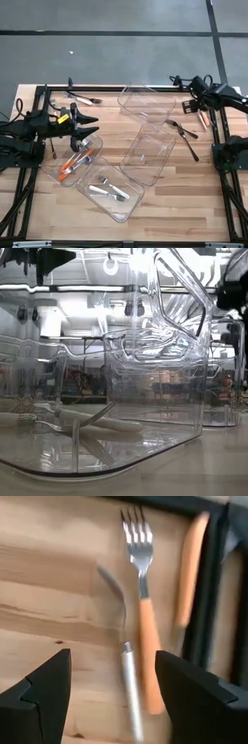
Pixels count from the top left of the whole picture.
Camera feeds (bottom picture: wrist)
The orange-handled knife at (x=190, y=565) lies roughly 15 centimetres from the fingertips.
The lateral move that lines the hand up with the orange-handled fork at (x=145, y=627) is 3 centimetres to the right.
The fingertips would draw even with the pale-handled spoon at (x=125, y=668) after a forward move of 9 centimetres.
